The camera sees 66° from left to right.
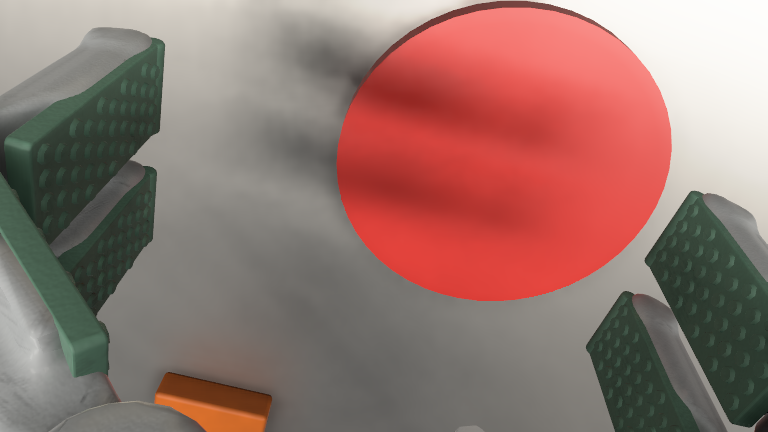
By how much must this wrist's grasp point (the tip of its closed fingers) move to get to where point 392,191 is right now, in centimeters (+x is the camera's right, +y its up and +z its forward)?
(-0.2, 0.8, 5.8)

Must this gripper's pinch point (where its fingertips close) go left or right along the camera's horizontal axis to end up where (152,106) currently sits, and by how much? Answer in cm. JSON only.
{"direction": "left", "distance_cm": 5.1}

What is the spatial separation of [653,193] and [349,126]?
0.323ft

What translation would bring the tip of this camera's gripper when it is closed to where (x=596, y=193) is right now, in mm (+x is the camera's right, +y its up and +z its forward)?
(63, 7, 54)

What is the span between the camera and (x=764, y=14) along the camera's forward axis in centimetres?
16.5

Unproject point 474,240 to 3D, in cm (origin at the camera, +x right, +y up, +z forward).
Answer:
(3.1, -0.8, 20.2)

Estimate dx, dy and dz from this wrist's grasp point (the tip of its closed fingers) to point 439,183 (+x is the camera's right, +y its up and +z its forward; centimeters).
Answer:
(1.3, 1.0, 5.5)

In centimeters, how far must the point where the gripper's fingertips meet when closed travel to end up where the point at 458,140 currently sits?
5.5

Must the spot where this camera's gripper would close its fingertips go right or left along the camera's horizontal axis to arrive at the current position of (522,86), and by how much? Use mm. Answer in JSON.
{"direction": "right", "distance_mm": 35}

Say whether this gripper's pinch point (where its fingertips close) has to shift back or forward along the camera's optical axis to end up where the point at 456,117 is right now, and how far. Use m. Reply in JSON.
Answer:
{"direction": "forward", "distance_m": 0.043}

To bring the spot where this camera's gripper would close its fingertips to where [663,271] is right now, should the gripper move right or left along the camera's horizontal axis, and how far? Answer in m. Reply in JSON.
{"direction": "right", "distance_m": 0.056}

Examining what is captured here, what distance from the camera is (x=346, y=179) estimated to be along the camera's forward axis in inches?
7.59

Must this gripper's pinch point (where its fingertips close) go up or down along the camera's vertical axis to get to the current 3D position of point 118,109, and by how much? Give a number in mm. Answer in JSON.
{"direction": "up", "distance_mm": 18}

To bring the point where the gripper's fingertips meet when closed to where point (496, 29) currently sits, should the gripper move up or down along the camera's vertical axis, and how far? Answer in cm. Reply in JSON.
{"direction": "up", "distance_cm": 5.1}

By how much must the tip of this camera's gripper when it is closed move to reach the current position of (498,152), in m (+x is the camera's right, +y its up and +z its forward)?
(0.031, 0.019, 0.048)

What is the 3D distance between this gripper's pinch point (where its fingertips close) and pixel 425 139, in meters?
0.05

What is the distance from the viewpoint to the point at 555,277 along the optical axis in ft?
0.68

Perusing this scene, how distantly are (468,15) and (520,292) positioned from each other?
0.10 metres

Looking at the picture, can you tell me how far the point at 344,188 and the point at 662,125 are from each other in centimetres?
9.9

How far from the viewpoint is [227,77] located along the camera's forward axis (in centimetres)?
18.6
